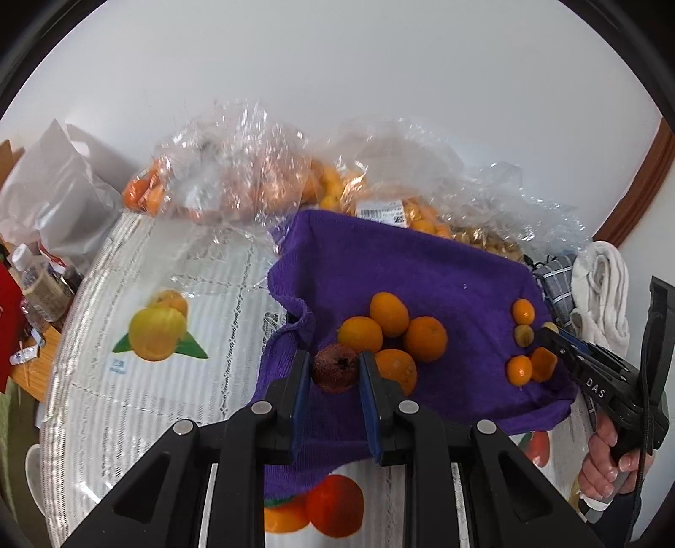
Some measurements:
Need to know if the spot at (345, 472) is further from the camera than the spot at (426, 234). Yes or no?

no

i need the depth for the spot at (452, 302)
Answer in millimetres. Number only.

264

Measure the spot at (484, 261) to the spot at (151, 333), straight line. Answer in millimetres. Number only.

367

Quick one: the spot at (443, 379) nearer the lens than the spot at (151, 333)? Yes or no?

no

